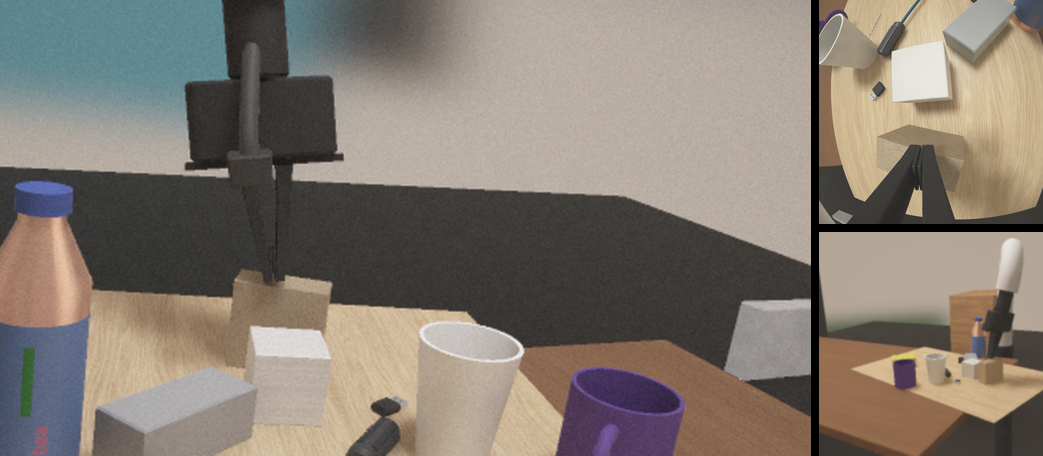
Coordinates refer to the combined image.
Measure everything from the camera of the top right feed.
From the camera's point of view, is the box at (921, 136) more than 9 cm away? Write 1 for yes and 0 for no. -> 1
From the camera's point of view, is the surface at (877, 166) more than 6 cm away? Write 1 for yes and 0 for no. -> 1
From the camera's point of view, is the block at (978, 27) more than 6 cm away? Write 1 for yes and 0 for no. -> 1
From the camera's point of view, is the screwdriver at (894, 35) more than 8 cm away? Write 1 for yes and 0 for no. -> 1
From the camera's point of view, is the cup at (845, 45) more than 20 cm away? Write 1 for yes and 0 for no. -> 0
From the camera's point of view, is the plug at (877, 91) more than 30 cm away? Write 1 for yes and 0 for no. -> 0
